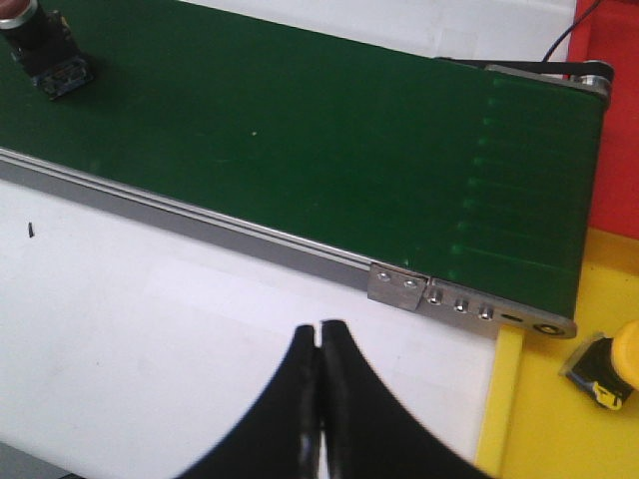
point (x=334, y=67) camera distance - 13.0 inches.
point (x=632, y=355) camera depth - 9.6 inches.
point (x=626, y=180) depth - 14.2 inches.
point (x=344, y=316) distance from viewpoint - 13.3 inches.
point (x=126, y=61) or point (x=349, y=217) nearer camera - Point (x=349, y=217).
